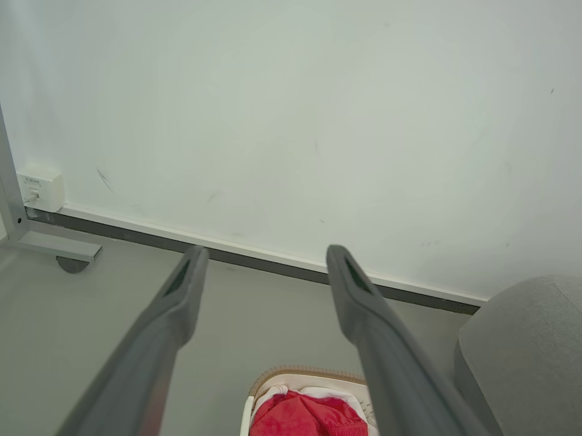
Measure the straight-line distance from point (154, 273) to the small white wall box seen at (40, 189). around 334 millimeters
Going by depth from the camera, is point (138, 190) the nearer one relative to point (518, 309)? True or false? false
Less than 500 millimeters between the lens and point (518, 88)? True or false? false
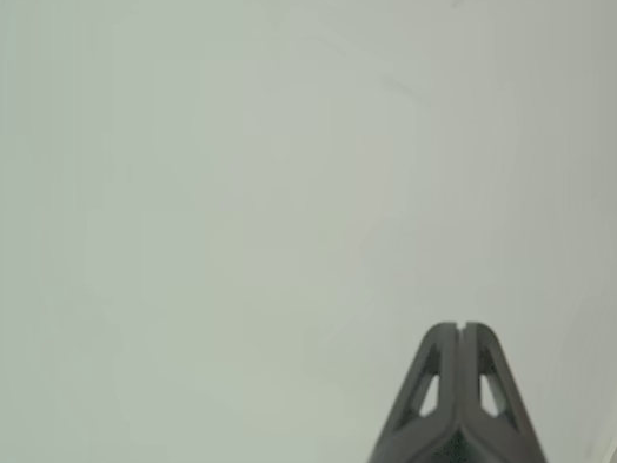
Measure the straight-line distance from point (68, 127) to point (392, 105). around 334 millimeters
Less than 1000 millimeters between the lens and point (497, 26)? True or false? true
